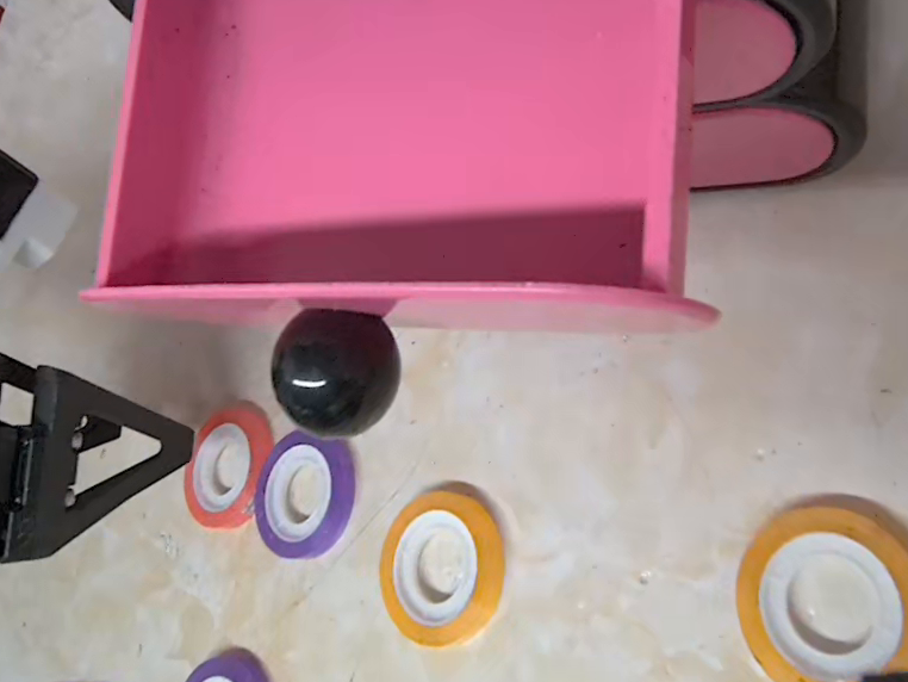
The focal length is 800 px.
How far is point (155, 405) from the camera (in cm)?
45.2
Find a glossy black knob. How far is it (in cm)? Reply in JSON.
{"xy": [335, 376], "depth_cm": 18.8}
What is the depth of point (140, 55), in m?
0.24
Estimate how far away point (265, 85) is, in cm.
24.8
